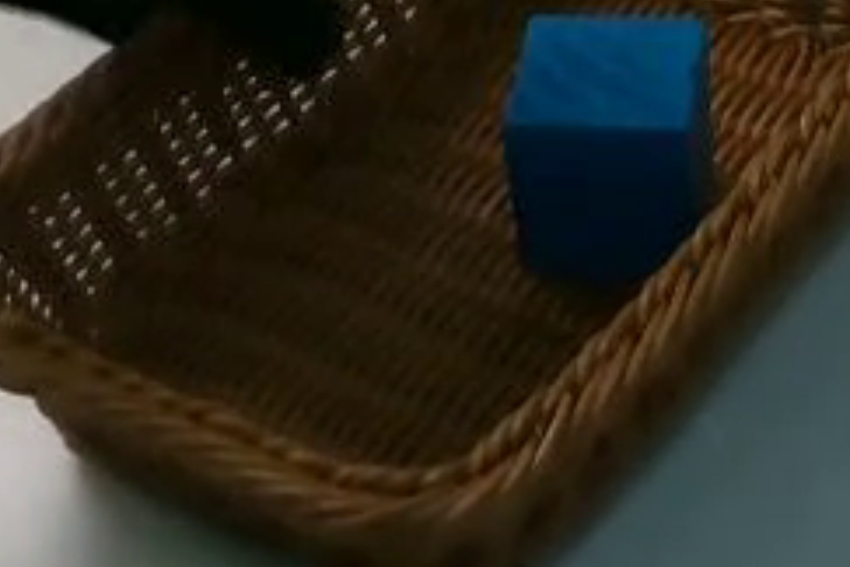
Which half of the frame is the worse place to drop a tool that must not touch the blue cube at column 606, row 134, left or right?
right

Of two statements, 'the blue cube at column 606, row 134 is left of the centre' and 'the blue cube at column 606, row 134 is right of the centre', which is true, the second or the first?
the second

